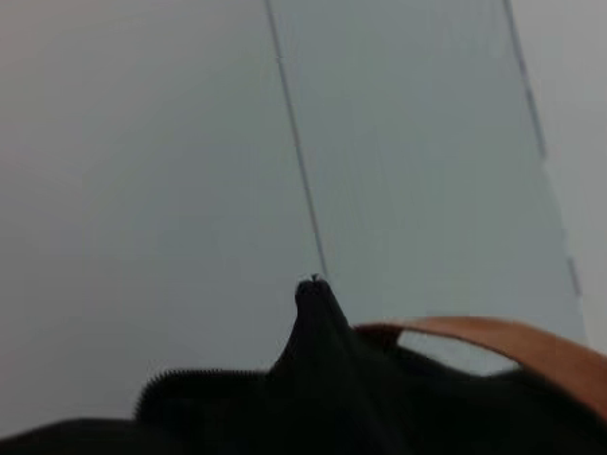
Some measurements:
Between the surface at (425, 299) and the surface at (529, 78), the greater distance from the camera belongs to the surface at (529, 78).
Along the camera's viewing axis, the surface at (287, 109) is 0.694 m out.
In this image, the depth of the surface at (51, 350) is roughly 0.499 m.
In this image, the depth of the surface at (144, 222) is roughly 0.563 m.
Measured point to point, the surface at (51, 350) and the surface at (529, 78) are 0.695 m apart.
